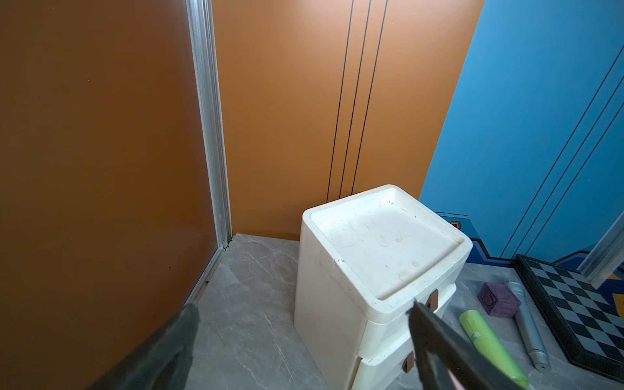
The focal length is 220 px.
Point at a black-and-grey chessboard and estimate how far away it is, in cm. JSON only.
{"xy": [562, 282], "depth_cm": 65.0}
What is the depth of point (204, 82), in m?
0.549
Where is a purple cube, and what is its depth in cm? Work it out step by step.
Position in the image: (499, 301)
Edges: (486, 311), (509, 289)
Span in the image = sqrt((509 - 486)**2 + (311 - 289)**2) = 32 px
Physical span ~ 7.9 cm
Depth = focal length * physical span / span in the image = 220 * 7.9 / 32 = 54.3 cm
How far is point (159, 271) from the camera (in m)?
0.457
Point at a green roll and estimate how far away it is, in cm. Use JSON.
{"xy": [484, 337], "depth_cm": 48.6}
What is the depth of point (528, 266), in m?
0.696
